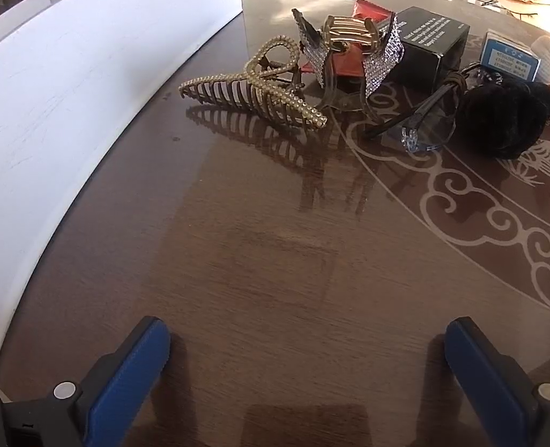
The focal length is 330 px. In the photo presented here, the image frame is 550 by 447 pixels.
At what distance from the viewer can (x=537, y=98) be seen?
139 millimetres

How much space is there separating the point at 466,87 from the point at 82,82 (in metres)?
0.23

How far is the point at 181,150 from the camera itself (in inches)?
7.51

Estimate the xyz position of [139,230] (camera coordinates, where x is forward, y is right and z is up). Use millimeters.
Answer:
(158, -68, -3)

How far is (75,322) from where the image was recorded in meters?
0.13

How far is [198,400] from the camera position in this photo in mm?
108

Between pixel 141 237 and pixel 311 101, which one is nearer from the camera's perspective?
pixel 141 237

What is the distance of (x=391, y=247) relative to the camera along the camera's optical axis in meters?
0.14

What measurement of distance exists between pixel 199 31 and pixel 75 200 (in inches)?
7.81

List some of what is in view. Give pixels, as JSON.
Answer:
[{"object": "white board", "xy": [18, 111]}]

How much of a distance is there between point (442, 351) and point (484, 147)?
0.429ft

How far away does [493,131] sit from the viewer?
0.523 feet

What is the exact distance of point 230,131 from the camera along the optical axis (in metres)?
0.20

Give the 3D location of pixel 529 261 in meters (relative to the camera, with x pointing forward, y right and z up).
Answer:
(0.129, 0.125, -0.019)

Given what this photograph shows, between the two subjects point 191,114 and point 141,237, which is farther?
point 191,114

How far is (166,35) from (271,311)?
0.23 metres

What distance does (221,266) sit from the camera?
0.465 ft

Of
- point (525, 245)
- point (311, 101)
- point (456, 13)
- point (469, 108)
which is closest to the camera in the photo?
point (525, 245)
